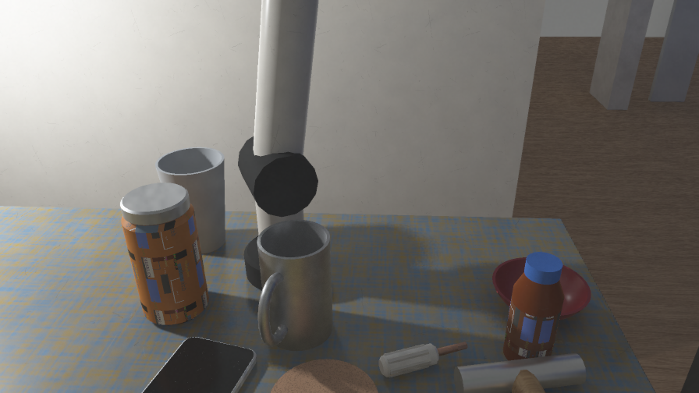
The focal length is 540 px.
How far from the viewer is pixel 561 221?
0.731m

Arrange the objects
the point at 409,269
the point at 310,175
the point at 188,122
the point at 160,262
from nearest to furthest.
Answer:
1. the point at 160,262
2. the point at 310,175
3. the point at 409,269
4. the point at 188,122

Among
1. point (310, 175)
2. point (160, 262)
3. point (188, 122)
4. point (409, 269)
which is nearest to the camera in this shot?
point (160, 262)

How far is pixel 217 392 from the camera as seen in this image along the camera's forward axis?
47.2 cm

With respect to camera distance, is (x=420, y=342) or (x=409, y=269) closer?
(x=420, y=342)

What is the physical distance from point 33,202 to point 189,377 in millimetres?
820

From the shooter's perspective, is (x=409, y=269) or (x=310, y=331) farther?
(x=409, y=269)

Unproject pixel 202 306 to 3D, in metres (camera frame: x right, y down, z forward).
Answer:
(-0.153, 0.114, 0.567)

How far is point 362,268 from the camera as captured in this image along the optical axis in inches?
25.30

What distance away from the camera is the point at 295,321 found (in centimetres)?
50.8

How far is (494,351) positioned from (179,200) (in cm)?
33.3

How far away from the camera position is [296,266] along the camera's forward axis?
47.8cm

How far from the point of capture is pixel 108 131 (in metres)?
1.027

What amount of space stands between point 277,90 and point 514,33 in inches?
21.26

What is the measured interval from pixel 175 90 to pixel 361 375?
2.246ft

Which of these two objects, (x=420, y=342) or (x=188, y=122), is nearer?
(x=420, y=342)

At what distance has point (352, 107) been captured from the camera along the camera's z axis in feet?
3.199

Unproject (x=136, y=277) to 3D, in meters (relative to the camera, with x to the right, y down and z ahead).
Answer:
(-0.209, 0.079, 0.534)

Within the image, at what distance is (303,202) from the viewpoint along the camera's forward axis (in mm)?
562

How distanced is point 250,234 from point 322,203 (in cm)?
37.2

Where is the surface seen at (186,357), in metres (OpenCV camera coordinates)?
(-0.152, 0.150, 0.508)

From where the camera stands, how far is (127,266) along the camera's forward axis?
651 millimetres

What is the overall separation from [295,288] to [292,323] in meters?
0.040
